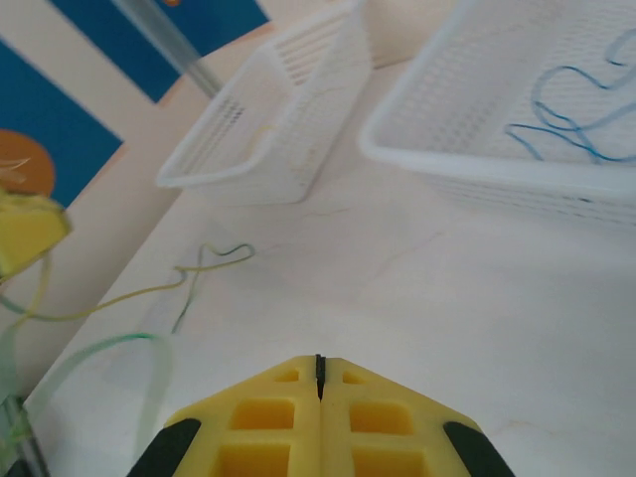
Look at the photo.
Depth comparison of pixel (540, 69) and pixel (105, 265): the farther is pixel (105, 265).
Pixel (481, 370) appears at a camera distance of 0.261 m.
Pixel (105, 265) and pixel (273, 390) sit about 0.812 m from each other.
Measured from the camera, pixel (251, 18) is 0.691 m away.
